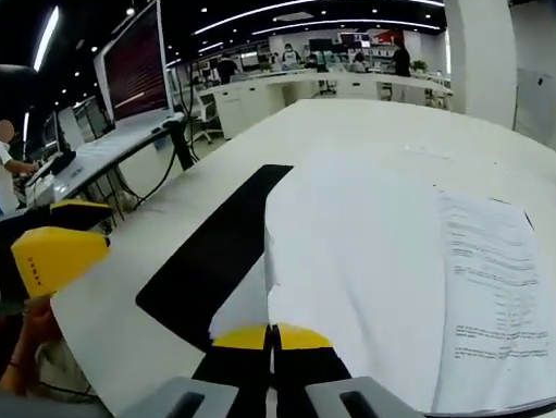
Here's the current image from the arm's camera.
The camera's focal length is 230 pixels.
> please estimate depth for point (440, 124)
The camera is 561 millimetres from point (440, 124).
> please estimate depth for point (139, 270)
The camera is 246 millimetres from point (139, 270).
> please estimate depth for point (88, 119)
The camera is 3743 millimetres from point (88, 119).
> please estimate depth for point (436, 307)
The camera is 144 millimetres from point (436, 307).
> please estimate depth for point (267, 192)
The camera is 346 millimetres from point (267, 192).
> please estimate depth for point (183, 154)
The camera is 557 millimetres from point (183, 154).
